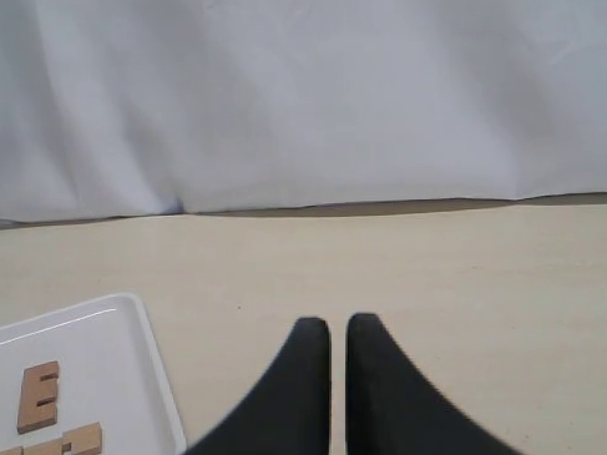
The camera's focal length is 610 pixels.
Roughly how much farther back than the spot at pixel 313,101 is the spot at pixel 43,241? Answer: 4.3 inches
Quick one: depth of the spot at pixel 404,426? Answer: 3.0 inches
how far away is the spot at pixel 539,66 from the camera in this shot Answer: 22.3 inches
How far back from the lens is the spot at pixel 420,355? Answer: 18.0 inches
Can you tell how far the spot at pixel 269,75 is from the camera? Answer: 24.6 inches
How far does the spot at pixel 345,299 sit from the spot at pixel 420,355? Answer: 4.0 inches
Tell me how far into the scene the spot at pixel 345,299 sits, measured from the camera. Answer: 21.2 inches
